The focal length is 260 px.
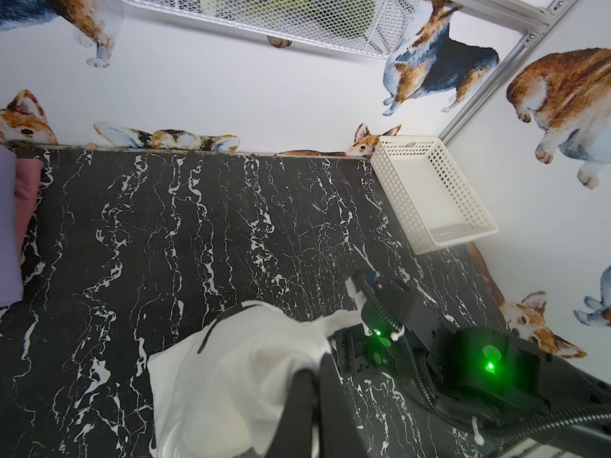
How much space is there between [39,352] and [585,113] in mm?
1056

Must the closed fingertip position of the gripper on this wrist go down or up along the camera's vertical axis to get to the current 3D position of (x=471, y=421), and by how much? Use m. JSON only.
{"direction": "down", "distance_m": 0.119}

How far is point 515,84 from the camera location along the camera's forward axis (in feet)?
2.027

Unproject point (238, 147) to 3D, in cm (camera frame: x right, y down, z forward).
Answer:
(-17.3, -19.9, 67.0)

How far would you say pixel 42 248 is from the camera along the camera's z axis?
0.450 m

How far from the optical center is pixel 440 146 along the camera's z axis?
31.49 inches

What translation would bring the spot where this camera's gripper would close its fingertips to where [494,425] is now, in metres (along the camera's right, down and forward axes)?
(0.162, 0.113, 0.124)

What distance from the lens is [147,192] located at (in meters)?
0.544

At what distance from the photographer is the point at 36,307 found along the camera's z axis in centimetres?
41.2

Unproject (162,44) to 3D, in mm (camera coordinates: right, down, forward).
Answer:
(-242, -295, 441)

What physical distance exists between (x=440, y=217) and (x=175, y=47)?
0.740 m

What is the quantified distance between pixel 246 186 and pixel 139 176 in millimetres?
217

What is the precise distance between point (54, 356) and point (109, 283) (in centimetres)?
11.0

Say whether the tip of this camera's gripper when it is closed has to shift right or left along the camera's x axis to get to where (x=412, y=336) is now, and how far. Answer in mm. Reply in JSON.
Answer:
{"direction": "right", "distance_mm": 106}

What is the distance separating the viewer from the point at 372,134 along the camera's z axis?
74.0 cm

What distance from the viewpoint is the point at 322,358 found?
0.089 metres

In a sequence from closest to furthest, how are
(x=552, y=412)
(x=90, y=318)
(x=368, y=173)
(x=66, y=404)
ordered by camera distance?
(x=552, y=412) → (x=66, y=404) → (x=90, y=318) → (x=368, y=173)

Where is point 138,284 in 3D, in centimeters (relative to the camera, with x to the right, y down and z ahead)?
(-28.8, 9.0, 46.2)

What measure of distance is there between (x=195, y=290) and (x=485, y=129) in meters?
0.830

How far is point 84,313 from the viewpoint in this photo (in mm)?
424

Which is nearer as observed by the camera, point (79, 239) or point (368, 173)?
point (79, 239)

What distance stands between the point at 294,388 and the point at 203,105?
59.8cm

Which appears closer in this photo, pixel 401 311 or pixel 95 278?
pixel 401 311

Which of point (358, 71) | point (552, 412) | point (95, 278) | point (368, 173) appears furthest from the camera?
point (368, 173)

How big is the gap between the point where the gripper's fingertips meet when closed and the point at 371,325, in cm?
20.6

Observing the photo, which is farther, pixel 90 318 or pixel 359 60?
pixel 359 60

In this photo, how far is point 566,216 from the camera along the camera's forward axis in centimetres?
55.2
